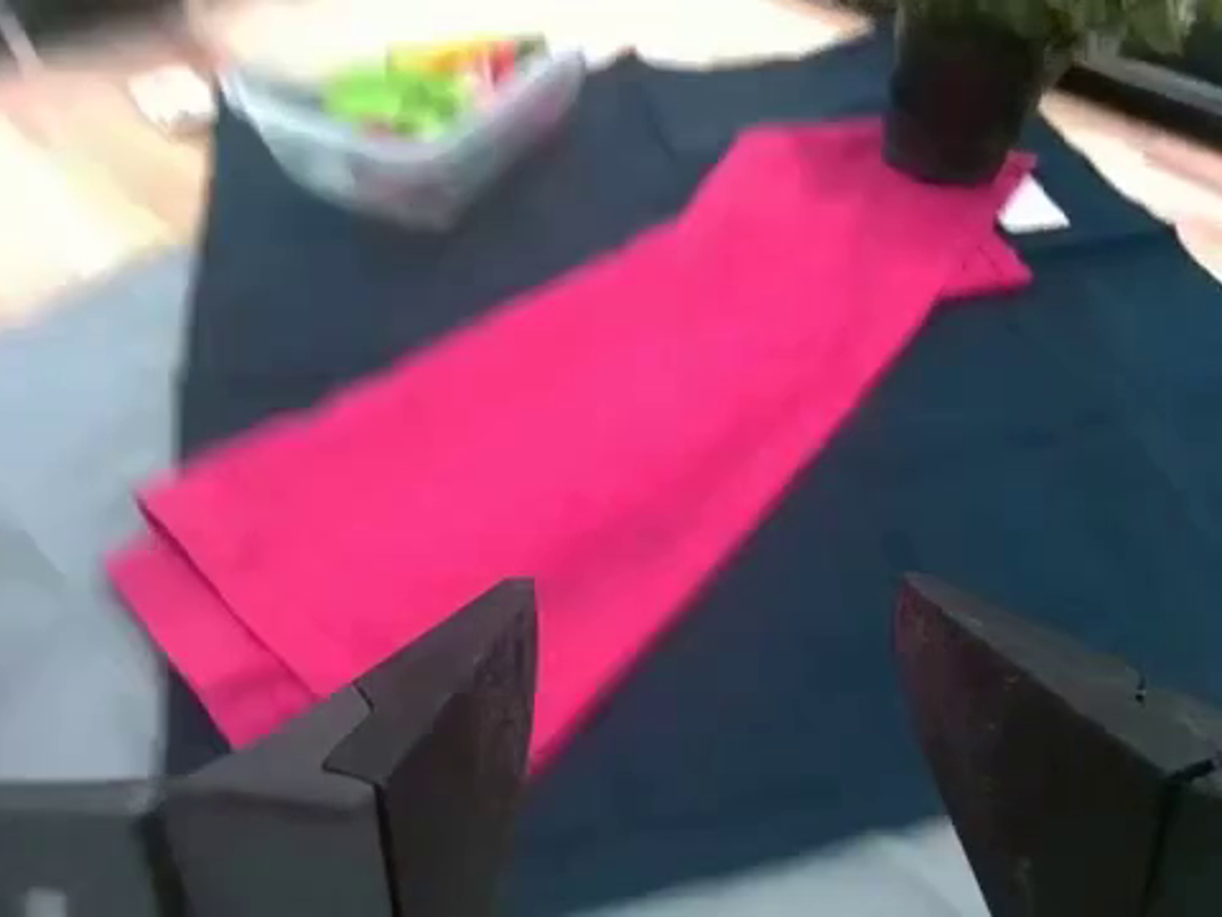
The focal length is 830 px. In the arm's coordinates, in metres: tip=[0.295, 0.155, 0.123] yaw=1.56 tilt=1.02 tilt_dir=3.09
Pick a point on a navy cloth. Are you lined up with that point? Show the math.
Navy cloth: pixel (1103, 457)
Spot straight below the gripper: (649, 854)
Error right in the image ≈ 0.171 m
Error up in the image ≈ 0.140 m
Image right, in the arm's axes = (cos(yaw), sin(yaw)) = (cos(1.56), sin(1.56)) = (0.011, 1.000)
Image up, in the arm's axes = (-sin(yaw), cos(yaw)) = (-1.000, 0.011)
Move = error right × image right + error up × image up = 0.171 × (0.011, 1.000) + 0.140 × (-1.000, 0.011) = (-0.138, 0.173) m
Target = tip + move = (0.295, 0.155) + (-0.138, 0.173) = (0.157, 0.328) m
Distance to move = √((-0.138)² + 0.173²) = 0.221 m
Lined up (within 0.02 m)? 0.221 ≥ 0.02, so no
